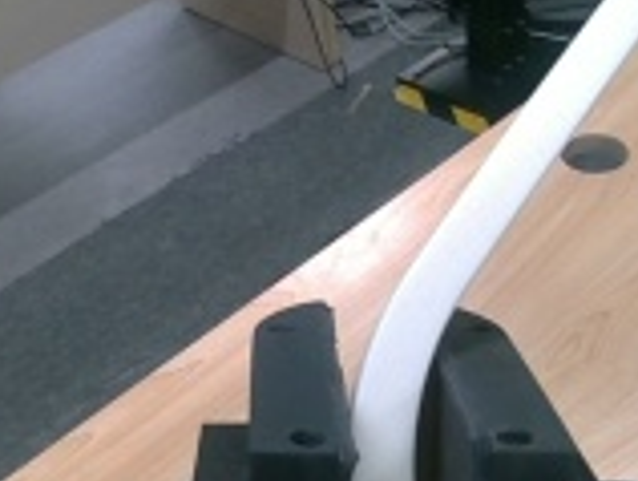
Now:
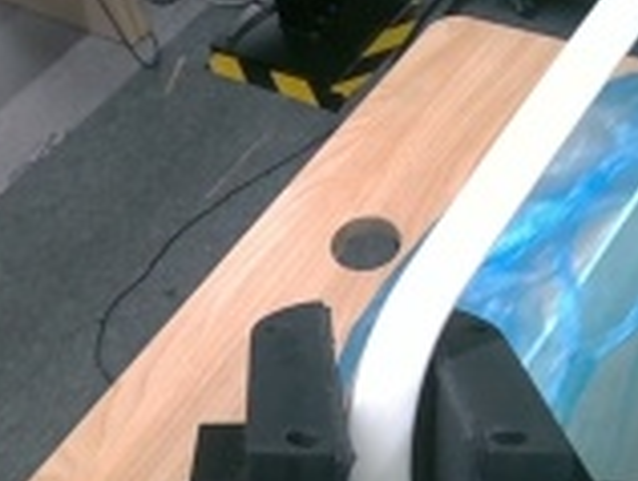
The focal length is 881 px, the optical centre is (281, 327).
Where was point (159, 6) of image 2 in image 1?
[354, 38]
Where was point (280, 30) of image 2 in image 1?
[466, 71]
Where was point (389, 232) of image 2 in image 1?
[617, 146]
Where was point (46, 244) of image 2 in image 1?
[217, 223]
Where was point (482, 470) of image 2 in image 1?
on the gripper
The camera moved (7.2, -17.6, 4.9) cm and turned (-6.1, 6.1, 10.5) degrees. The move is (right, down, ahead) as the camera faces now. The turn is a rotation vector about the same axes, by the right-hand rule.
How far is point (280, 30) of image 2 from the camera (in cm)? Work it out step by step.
Same point in image 1: (466, 71)
Lens distortion: small
Without the rotation = (466, 71) rotated by (6.1, -6.1, -10.5) degrees = (316, -52)
Disparity in y = -52 − 30 = -82 px
Pixels from centre = -52 − 327 = -379 px
Depth = (focal length × move down − pixels from centre × move ahead) / disparity = (881 × (-17.6) − (-379) × 4.9) / (-82) = (-15505.6 − (-1857.1)) / (-82) = -13648.5 / (-82) = 166.4 cm
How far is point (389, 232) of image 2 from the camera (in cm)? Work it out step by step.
Same point in image 1: (617, 146)
Lens distortion: small
Without the rotation = (617, 146) rotated by (6.1, -6.1, -10.5) degrees = (476, 3)
Disparity in y = 3 − 232 = -229 px
Pixels from centre = 3 − 327 = -324 px
Depth = (focal length × move down − pixels from centre × move ahead) / disparity = (881 × (-17.6) − (-324) × 4.9) / (-229) = (-15505.6 − (-1587.6)) / (-229) = -13918 / (-229) = 60.8 cm
